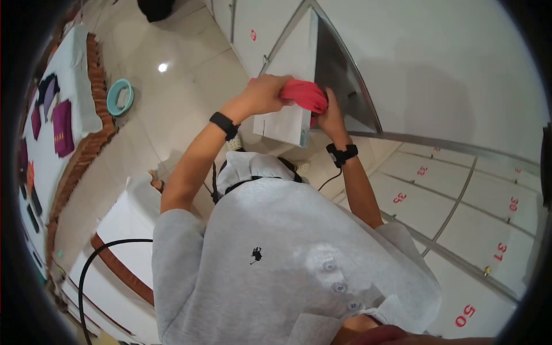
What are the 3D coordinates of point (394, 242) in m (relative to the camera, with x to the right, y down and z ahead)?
(0.209, 0.145, 0.269)

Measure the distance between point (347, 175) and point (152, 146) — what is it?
144.5 cm

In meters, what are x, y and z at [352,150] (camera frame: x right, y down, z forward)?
(0.166, -0.041, 0.417)

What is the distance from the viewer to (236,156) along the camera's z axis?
48.5 cm

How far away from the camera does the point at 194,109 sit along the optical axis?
1210mm

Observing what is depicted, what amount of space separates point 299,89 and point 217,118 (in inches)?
6.78

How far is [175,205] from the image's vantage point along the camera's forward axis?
27.2 centimetres

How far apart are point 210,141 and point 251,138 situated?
3.623 ft

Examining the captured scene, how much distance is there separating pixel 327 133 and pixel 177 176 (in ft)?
1.136

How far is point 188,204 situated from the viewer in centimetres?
29.8

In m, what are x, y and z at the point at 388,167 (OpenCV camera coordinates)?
(1.066, 0.006, 1.603)

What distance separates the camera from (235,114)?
31.3 cm

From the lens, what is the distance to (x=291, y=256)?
0.201 meters

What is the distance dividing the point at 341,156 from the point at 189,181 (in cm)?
34.5

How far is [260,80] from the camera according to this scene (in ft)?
1.117

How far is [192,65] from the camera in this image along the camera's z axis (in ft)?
3.487

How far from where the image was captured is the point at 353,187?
16.25 inches
